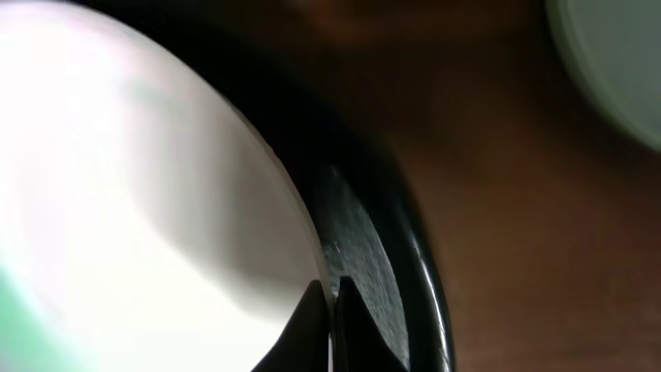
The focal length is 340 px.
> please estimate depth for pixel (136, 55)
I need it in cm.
about 11.8 cm
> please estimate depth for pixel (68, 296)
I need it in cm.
about 14.9 cm
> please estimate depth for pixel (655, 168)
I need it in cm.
about 16.0 cm
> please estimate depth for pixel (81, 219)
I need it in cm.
about 14.2 cm
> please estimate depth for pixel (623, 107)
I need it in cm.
about 15.4 cm
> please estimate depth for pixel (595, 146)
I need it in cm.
about 15.8 cm
